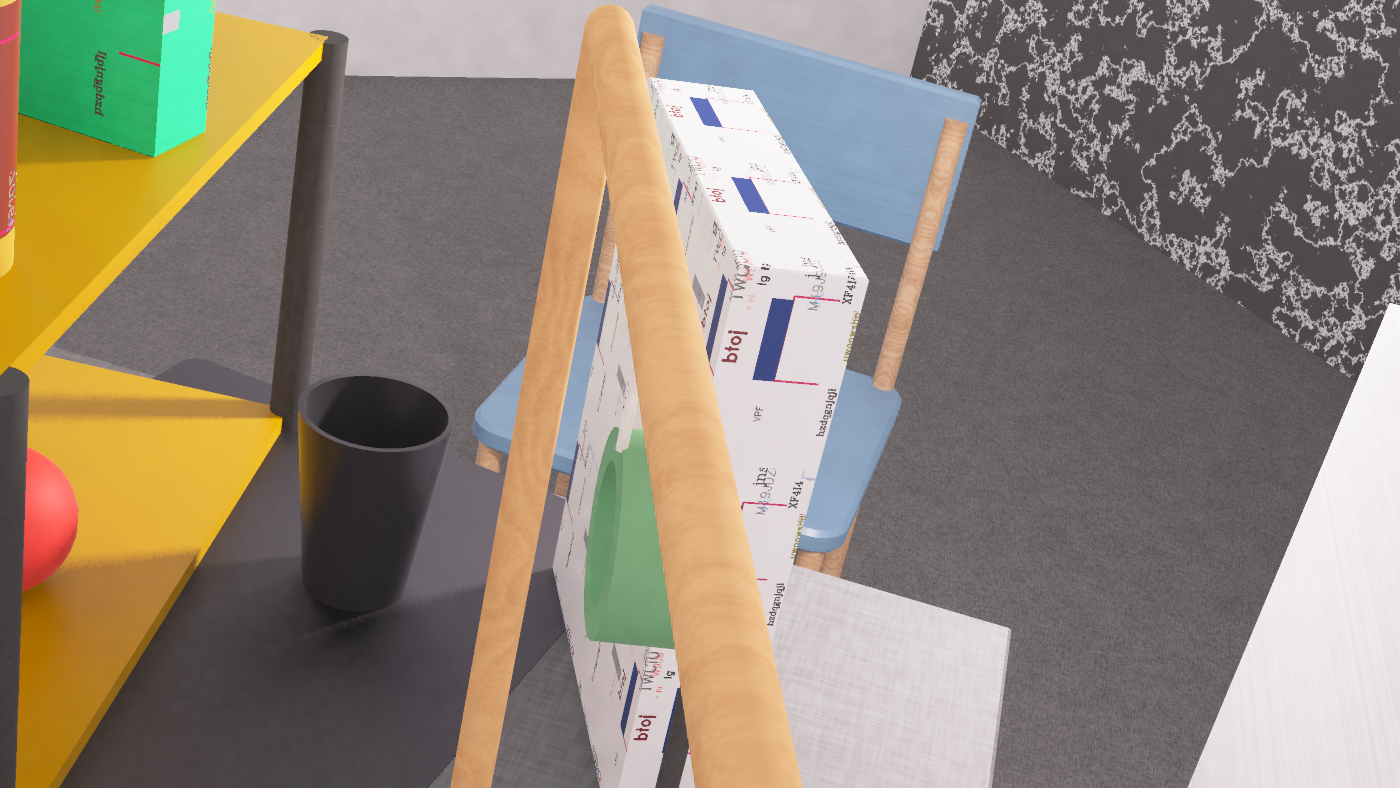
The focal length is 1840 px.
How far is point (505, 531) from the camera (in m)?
0.59
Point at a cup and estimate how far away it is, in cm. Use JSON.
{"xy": [366, 486], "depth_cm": 84.2}
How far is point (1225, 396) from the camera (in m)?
3.65
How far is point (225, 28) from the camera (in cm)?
90.1
